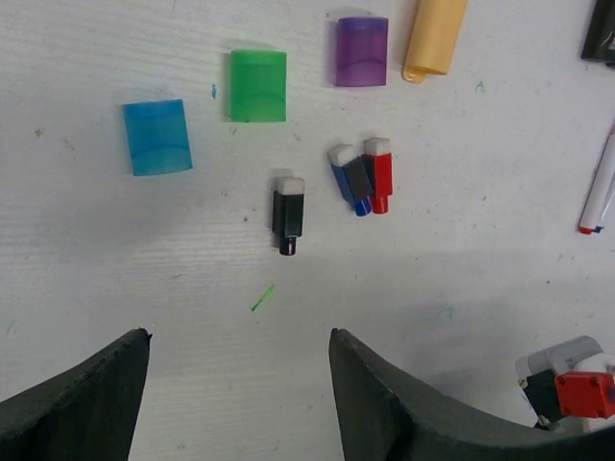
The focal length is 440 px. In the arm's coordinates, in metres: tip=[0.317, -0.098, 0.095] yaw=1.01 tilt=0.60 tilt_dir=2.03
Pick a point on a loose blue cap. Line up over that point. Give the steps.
Loose blue cap: pixel (159, 136)
Going straight down, the gripper lands at: (192, 256)
Error right in the image: about -0.014 m
Error up in the image: about 0.061 m
Image right, in the arm's axes = (cos(yaw), sin(yaw)) = (cos(1.01), sin(1.01)) = (0.532, 0.847)
Image up, in the arm's axes = (-sin(yaw), cos(yaw)) = (-0.847, 0.532)
Move = error right * image right + error up * image up = -0.014 * (0.532, 0.847) + 0.061 * (-0.847, 0.532) = (-0.059, 0.021) m
Goal = tip + move = (0.317, -0.098) + (-0.059, 0.021) = (0.258, -0.077) m
Length of the move = sqrt((-0.059)^2 + 0.021^2) = 0.063 m
Lined up before moving (within 0.02 m)? 0.063 >= 0.02, so no
